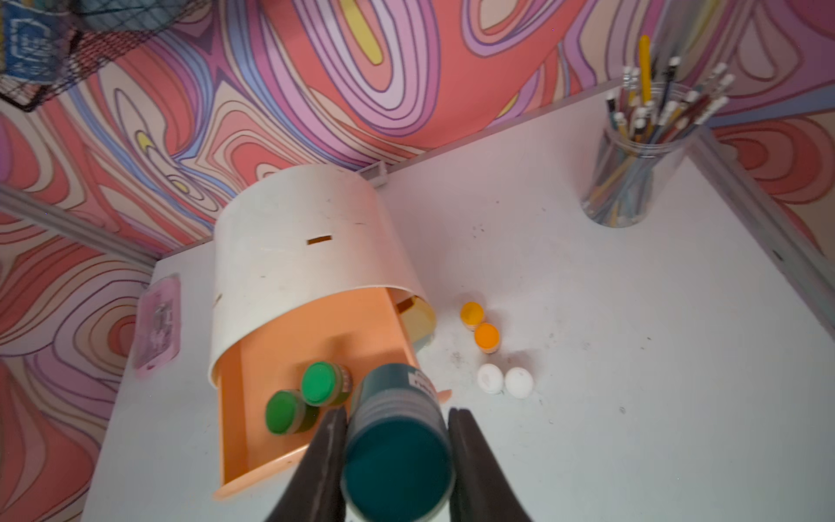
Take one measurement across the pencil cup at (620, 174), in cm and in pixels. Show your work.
Real size ≈ 8.3 cm
Edge pixels: (595, 166), (662, 187)
Size in the image = √((662 − 595)² + (187 − 166)²) = 70 px
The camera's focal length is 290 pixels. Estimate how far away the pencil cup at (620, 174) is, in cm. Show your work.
Distance from the camera = focal length × real size / size in the image = 290 × 8.3 / 70 = 34.4 cm
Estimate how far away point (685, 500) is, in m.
0.293
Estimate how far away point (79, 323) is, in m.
0.639
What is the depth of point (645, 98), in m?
0.308
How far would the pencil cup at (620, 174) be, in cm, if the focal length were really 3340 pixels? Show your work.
Distance from the camera = focal length × real size / size in the image = 3340 × 8.3 / 70 = 396.0 cm
